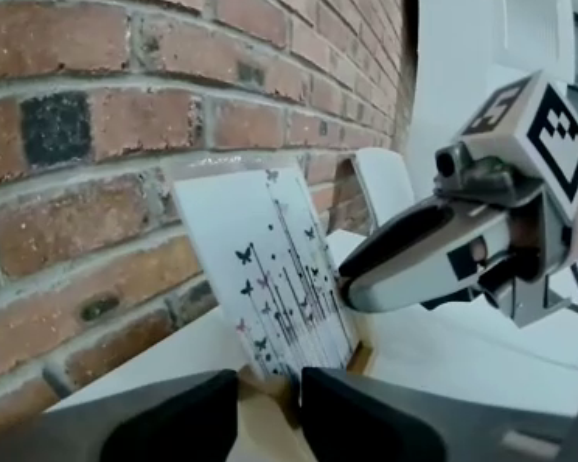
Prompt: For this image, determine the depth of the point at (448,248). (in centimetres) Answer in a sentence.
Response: The range from the camera to the point at (448,248) is 10.8 centimetres.

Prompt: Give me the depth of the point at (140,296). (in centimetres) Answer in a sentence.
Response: Seen from the camera, the point at (140,296) lies at a depth of 17.4 centimetres.

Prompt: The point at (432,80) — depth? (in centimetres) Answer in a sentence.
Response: The z-distance from the camera to the point at (432,80) is 68.9 centimetres.

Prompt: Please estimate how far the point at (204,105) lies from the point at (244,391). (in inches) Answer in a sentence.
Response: The direct distance between the point at (204,105) and the point at (244,391) works out to 8.4 inches.

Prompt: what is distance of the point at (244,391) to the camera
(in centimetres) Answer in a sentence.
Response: The point at (244,391) lies at roughly 9.0 centimetres from the camera.

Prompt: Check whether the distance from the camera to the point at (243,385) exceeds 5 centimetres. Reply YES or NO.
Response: YES

